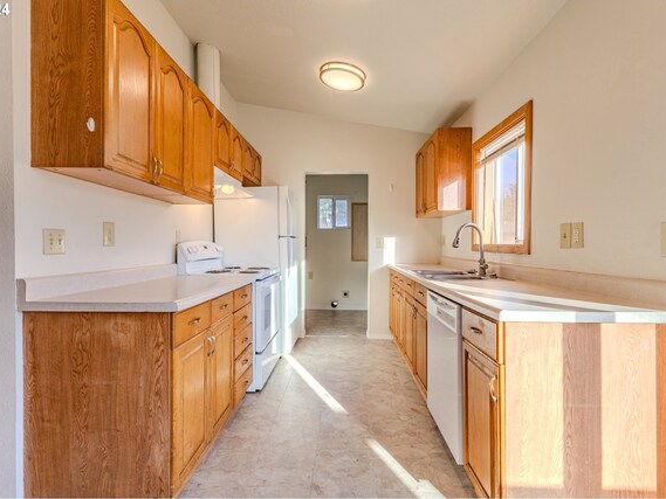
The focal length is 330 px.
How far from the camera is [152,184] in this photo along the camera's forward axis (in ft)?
5.50

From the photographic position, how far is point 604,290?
1423 mm

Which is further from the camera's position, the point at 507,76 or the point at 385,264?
the point at 385,264

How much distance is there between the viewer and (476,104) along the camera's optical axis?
2925 mm

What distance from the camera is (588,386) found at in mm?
1121

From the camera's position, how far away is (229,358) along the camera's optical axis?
200 centimetres

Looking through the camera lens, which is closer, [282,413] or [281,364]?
[282,413]

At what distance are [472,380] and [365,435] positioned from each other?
0.86 m

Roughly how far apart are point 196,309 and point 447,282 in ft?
4.67

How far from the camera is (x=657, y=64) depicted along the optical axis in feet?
3.98

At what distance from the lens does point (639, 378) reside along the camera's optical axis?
43.7 inches

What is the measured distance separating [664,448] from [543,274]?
919mm

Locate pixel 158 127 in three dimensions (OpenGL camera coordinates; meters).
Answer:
(-0.89, 0.62, -1.69)

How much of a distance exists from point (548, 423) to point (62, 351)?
1805 mm

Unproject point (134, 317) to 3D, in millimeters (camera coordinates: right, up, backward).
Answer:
(-779, -266, -1295)

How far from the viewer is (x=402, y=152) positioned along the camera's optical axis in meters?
3.92

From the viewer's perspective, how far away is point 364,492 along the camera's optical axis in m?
1.49

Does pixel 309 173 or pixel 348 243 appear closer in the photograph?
pixel 309 173

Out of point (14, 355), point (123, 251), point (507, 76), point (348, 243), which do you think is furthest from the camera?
point (348, 243)

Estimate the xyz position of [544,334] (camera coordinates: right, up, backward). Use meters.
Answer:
(0.72, -0.29, -1.12)

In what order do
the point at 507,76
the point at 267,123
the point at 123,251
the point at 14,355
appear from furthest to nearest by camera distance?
the point at 267,123 → the point at 507,76 → the point at 123,251 → the point at 14,355

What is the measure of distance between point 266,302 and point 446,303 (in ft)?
5.18

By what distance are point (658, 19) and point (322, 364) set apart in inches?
118
